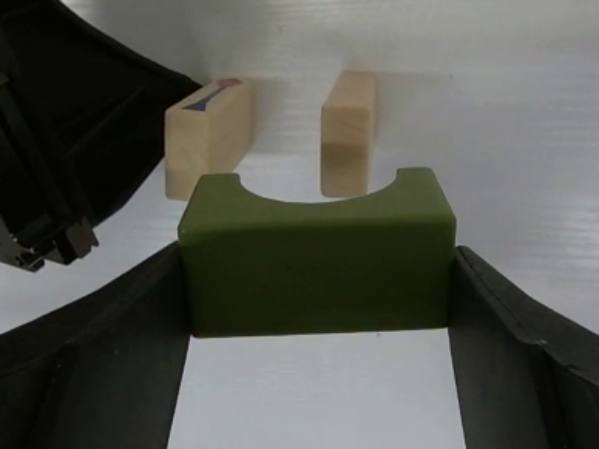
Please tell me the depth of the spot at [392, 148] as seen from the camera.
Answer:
23.8 cm
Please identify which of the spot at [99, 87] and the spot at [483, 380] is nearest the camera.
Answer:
the spot at [483, 380]
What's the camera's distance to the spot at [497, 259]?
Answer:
25.0 cm
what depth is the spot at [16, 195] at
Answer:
14.5 cm
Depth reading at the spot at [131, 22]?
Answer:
23.4 cm
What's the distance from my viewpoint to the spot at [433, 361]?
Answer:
27.4 cm
